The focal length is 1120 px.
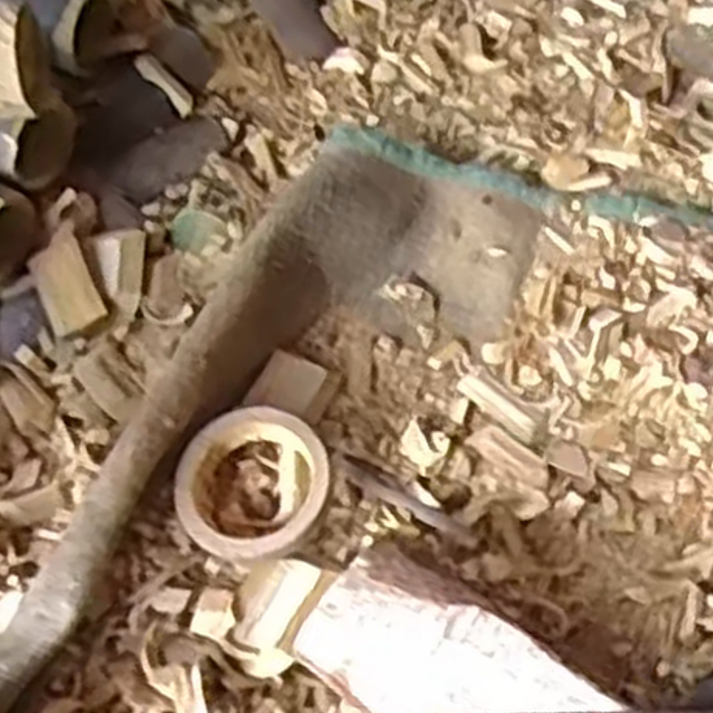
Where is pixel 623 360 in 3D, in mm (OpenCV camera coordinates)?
(143, 2, 589)

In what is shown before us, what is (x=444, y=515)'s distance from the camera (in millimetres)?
546

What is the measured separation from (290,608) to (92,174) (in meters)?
0.283

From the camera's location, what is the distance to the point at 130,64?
0.686m

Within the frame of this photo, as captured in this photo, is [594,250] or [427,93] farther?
[427,93]

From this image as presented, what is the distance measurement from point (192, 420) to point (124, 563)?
0.074 metres

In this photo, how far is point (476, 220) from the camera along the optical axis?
2.084 feet

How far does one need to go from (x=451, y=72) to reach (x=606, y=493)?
0.292m

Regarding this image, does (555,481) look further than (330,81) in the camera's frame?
No

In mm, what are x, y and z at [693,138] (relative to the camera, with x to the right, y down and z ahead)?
(204, -132, 664)

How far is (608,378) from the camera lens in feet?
1.925

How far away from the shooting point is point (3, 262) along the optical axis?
616 mm

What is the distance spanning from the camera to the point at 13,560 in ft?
1.792

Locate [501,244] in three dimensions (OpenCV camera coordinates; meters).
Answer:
(0.081, -0.063, 0.623)

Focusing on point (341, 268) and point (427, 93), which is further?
point (427, 93)

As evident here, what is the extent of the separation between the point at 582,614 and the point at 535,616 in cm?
2.4

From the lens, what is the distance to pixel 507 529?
0.547m

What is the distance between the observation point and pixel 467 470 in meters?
0.569

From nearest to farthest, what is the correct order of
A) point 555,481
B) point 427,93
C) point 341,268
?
point 555,481, point 341,268, point 427,93

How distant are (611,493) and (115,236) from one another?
0.974 ft

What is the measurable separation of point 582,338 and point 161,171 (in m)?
0.260

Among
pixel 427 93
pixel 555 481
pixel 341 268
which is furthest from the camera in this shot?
pixel 427 93

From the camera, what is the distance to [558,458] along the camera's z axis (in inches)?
22.41
